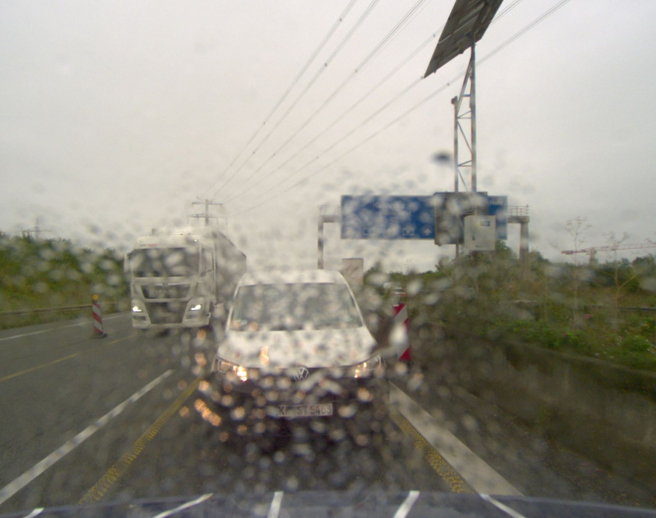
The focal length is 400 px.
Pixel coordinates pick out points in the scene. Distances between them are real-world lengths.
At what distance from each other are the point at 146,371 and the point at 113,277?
1610 inches

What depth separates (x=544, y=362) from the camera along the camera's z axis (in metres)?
4.66

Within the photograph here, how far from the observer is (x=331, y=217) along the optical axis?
39834 mm

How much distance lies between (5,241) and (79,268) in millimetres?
8060

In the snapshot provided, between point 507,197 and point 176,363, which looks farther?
point 507,197

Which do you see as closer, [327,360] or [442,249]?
[327,360]

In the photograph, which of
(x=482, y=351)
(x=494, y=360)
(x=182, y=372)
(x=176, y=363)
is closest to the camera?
(x=494, y=360)

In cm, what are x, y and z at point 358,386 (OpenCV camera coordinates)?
(24, 109, 339)

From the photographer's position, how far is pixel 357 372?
3698mm

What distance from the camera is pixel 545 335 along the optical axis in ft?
20.1

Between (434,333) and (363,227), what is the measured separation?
32782mm

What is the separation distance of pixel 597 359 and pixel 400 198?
36625 mm

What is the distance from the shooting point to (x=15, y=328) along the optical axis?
16767 mm

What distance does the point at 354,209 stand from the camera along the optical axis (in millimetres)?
39723

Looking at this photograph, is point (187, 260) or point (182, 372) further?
point (187, 260)

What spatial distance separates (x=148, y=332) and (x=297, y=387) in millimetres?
10550

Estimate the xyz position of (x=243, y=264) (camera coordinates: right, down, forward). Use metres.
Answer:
(-5.60, 0.37, 25.64)

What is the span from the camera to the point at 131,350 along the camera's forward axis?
34.3 feet

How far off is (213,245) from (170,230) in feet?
5.44

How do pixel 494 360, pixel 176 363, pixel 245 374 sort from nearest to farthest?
pixel 245 374, pixel 494 360, pixel 176 363

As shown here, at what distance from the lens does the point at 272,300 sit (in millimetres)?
4978

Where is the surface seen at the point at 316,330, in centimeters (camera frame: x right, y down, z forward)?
(-18, 99, 553)

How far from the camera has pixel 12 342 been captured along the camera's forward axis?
12.4m
